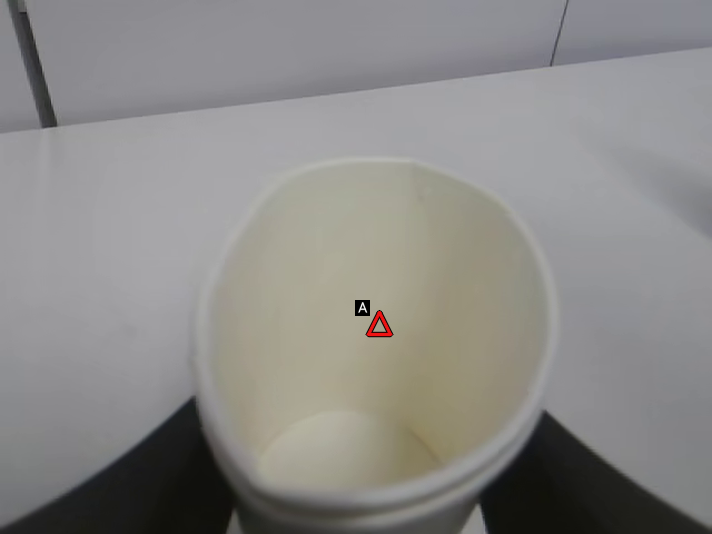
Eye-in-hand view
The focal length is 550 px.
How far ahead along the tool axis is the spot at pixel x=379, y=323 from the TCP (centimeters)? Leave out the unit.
2.6
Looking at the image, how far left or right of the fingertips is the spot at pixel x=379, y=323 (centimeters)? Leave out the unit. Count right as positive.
0.4
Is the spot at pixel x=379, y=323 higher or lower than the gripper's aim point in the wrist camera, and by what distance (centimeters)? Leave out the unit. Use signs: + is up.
0.3
